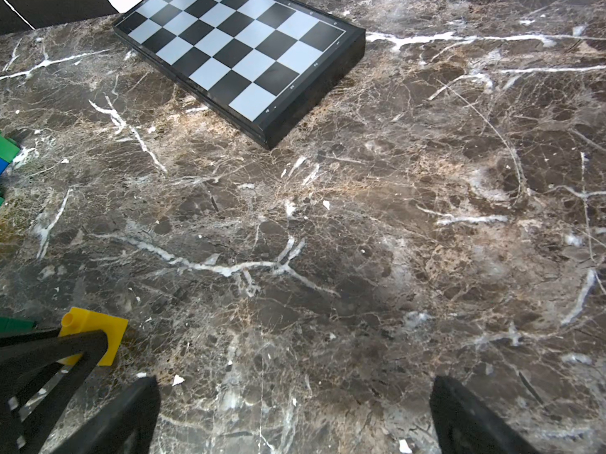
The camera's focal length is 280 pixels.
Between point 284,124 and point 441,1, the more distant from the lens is point 441,1.
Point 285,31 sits 28.6 cm from the camera.
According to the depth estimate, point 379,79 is 28.3 cm from the camera.
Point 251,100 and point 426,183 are 16.5 cm apart.
